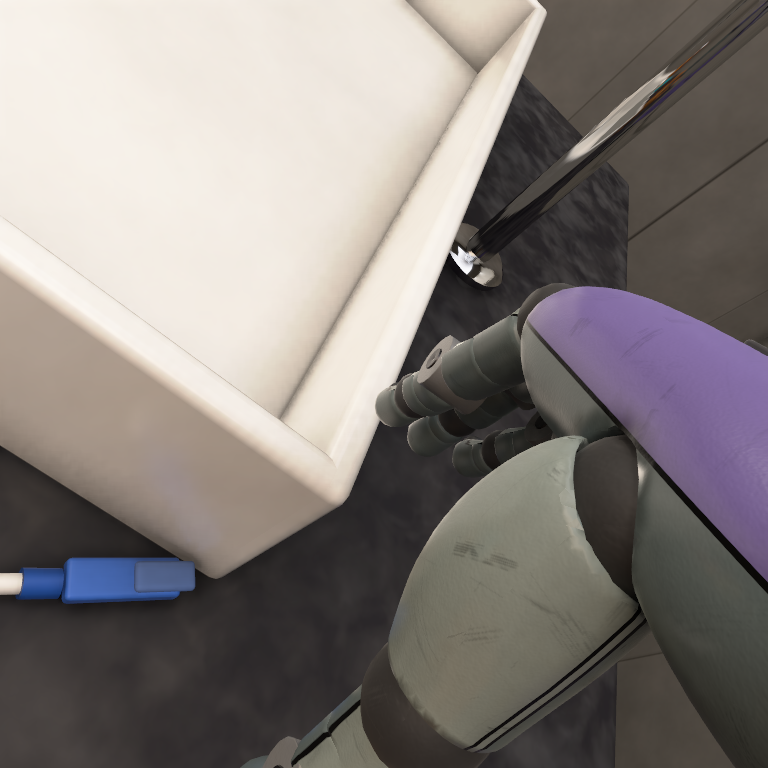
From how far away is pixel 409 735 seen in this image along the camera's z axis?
0.092m

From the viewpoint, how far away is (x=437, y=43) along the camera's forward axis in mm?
735

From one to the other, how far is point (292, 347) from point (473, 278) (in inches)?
8.99

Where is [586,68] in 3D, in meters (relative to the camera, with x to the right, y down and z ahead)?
(0.476, -0.741, 1.485)

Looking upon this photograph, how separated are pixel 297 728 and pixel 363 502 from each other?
12.5cm

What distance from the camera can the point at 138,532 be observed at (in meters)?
0.285

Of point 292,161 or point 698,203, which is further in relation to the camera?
point 698,203

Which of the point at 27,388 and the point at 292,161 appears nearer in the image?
the point at 27,388

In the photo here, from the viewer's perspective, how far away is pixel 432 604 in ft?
0.290

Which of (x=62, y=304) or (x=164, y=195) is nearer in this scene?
(x=62, y=304)

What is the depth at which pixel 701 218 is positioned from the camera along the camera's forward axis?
5.372 feet

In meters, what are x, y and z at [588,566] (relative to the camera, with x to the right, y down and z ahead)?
(0.025, 0.022, 0.077)

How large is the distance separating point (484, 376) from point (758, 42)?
161.4cm

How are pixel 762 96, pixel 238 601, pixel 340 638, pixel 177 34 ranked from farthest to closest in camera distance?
1. pixel 762 96
2. pixel 177 34
3. pixel 340 638
4. pixel 238 601

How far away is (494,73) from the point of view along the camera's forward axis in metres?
0.613

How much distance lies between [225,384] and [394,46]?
22.48 inches

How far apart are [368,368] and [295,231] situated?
0.639 feet

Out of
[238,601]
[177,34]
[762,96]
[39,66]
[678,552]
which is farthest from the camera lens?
[762,96]

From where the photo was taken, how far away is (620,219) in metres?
0.882

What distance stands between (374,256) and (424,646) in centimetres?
39.9

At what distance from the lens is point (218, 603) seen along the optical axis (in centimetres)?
29.4

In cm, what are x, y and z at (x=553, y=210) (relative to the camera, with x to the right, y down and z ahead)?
(20.2, -20.7, 75.3)

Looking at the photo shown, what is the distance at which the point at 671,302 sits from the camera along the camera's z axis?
5.965 ft
